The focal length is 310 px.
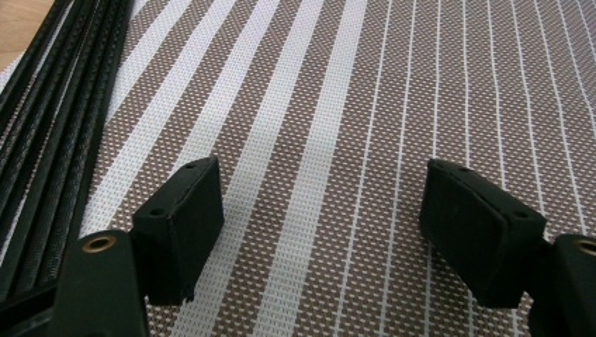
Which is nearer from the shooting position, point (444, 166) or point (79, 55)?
point (444, 166)

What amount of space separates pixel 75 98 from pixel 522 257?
159mm

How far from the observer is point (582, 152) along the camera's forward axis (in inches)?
4.72

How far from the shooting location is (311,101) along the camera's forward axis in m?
0.130

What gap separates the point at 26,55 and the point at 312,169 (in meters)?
0.140

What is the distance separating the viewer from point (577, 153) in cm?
11.9

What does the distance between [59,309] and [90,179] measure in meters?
0.078

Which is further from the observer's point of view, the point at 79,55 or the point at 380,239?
the point at 79,55

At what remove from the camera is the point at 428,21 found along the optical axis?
0.513ft

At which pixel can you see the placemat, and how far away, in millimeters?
(364,84), 135 millimeters

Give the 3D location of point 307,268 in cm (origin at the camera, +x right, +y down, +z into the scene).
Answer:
(0.3, 3.2, 9.7)

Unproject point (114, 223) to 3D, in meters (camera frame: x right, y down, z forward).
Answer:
(-0.062, 0.019, 0.103)

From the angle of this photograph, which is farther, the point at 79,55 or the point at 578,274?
the point at 79,55

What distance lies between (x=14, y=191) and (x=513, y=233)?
5.93 inches

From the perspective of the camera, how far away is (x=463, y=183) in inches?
2.94

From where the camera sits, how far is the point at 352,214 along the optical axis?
106mm

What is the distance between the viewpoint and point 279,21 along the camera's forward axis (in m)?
0.154

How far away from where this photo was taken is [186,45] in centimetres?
14.5
